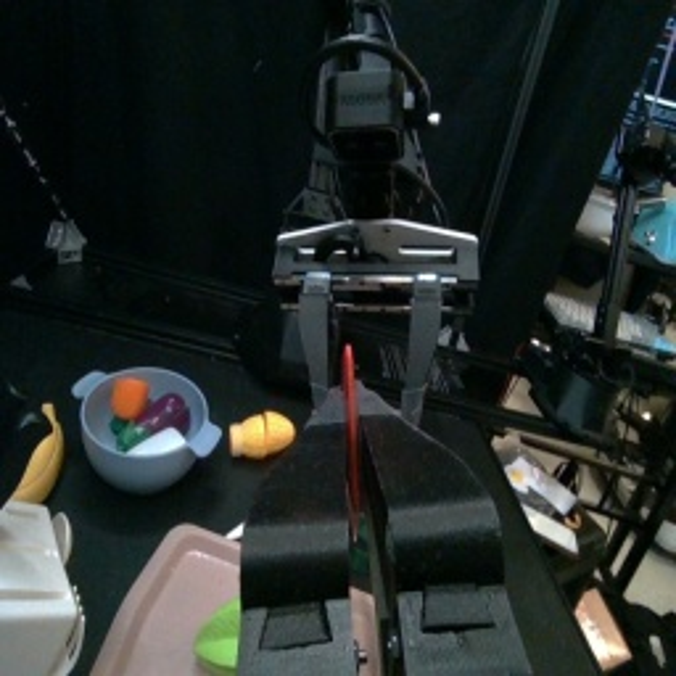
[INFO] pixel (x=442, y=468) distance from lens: 8.8 cm
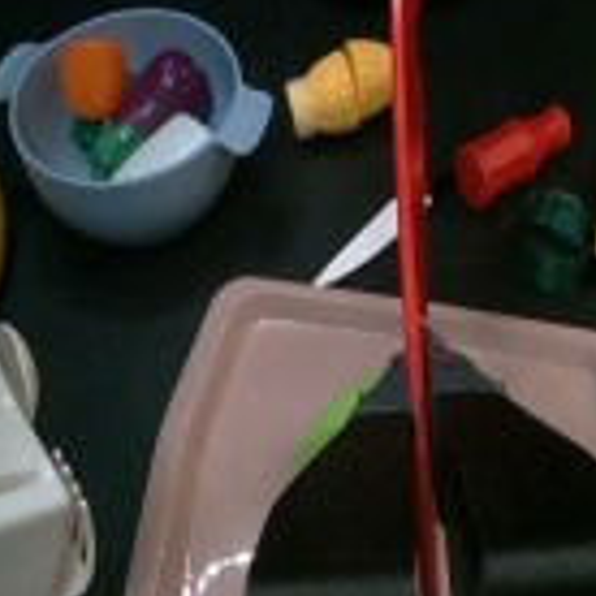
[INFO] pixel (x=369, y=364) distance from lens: 39.9 cm
